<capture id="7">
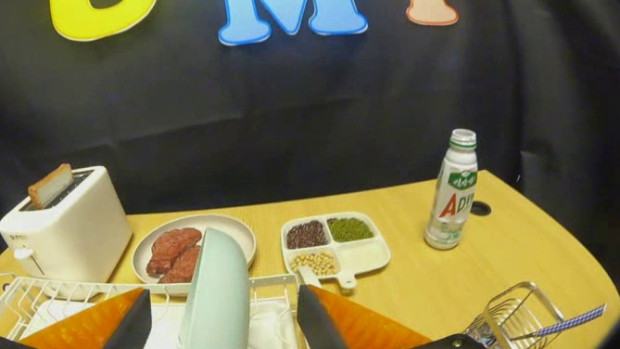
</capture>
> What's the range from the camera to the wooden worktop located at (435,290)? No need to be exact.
approx. 38cm
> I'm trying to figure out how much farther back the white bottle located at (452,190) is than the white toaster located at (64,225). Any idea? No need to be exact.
approx. 13cm
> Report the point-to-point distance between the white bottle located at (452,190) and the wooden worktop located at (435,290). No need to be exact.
approx. 16cm
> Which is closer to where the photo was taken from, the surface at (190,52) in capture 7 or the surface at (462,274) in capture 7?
the surface at (462,274) in capture 7
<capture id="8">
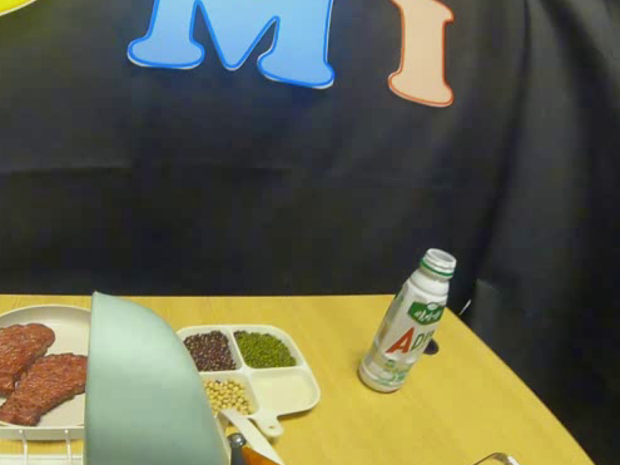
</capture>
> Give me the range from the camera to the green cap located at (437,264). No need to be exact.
approx. 44cm
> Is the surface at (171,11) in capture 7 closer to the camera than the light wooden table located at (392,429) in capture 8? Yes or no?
no
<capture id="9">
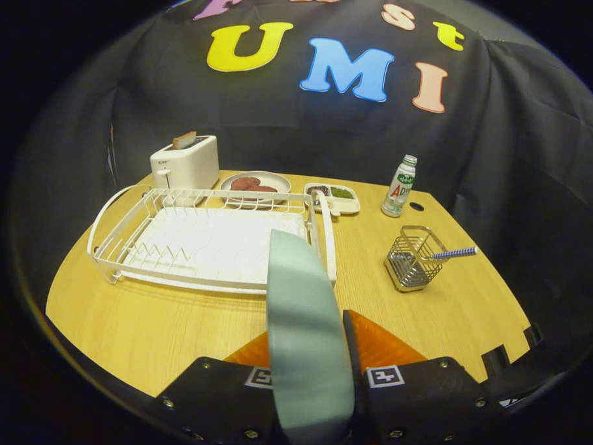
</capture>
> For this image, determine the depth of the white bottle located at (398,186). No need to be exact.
approx. 52cm
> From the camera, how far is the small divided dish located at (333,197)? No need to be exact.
approx. 62cm
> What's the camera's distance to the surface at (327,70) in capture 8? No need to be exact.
approx. 68cm
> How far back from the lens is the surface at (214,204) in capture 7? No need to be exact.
approx. 71cm
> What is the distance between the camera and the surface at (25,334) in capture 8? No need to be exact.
approx. 35cm
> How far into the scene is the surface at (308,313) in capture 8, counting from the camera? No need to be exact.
approx. 63cm
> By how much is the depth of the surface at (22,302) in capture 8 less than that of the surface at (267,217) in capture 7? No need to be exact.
14cm
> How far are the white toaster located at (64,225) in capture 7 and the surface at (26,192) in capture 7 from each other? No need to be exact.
approx. 49cm
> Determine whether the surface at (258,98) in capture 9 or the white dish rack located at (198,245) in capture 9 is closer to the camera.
the white dish rack located at (198,245) in capture 9
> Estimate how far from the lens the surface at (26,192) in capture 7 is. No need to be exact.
approx. 53cm
